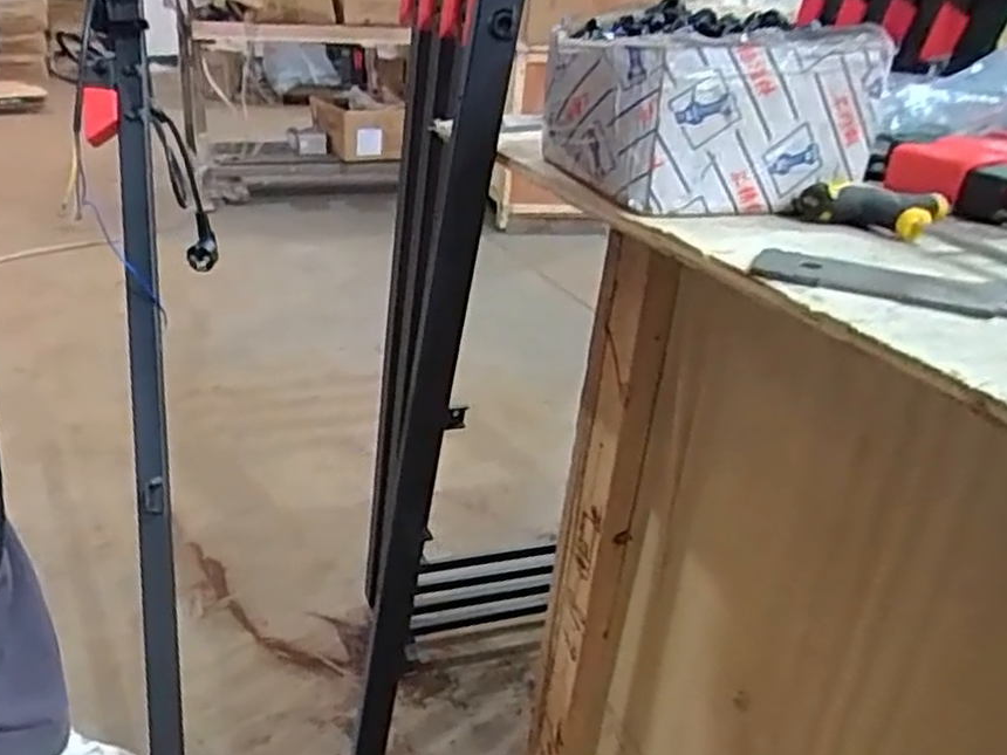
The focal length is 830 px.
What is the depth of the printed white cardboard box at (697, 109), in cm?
43.7
